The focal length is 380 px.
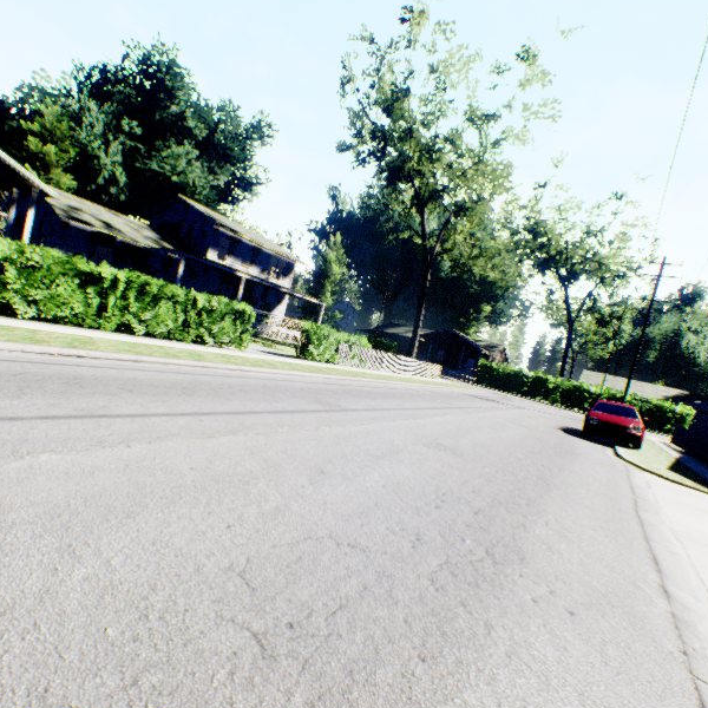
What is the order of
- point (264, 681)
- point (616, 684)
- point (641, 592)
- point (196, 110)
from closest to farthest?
point (264, 681) < point (616, 684) < point (641, 592) < point (196, 110)

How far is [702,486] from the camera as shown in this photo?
359 inches

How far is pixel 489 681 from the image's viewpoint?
182 cm

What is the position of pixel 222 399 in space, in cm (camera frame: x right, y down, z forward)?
(-221, 77, 633)

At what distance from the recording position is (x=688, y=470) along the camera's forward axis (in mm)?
11737

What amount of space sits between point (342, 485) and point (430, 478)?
57.3 inches

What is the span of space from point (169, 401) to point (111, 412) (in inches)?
41.5

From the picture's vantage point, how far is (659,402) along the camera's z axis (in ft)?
118

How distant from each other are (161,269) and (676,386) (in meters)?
86.6

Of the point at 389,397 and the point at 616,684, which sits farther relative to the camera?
the point at 389,397

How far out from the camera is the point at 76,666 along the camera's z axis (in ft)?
4.67

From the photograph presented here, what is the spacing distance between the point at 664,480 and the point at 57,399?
40.2 ft

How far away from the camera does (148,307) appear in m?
11.4

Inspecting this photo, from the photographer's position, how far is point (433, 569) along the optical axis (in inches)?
106

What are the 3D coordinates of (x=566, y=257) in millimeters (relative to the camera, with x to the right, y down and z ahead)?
(28577, -12836, 50875)

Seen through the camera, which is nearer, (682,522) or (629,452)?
(682,522)

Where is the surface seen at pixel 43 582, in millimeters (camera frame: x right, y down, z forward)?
(-1474, 1084, 1770)

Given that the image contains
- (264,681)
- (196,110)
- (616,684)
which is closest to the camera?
(264,681)

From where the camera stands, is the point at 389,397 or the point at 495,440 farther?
the point at 389,397

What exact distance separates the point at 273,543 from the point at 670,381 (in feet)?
316

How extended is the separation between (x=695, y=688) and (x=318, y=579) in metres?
2.23

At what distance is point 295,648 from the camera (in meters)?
1.74

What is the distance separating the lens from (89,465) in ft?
9.81
